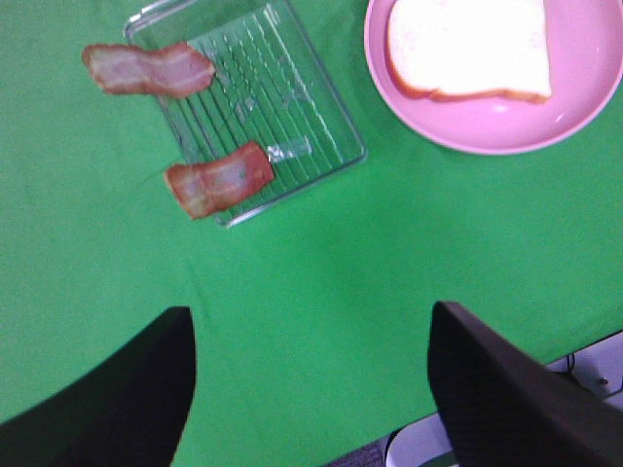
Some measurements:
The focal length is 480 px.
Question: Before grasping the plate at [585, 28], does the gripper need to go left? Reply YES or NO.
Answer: NO

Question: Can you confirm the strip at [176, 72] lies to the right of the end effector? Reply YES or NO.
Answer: NO

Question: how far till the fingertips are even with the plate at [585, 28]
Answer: approx. 33.5 cm

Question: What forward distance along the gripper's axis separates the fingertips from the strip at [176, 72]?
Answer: approx. 34.9 cm

